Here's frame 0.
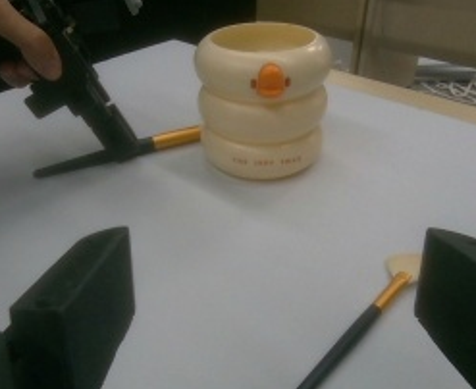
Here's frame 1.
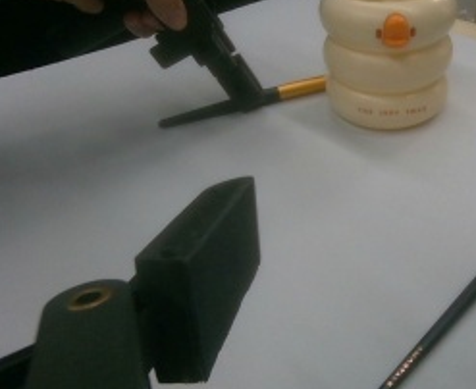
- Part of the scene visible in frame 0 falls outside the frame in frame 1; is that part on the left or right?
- Right
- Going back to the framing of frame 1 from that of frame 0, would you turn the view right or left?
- Left
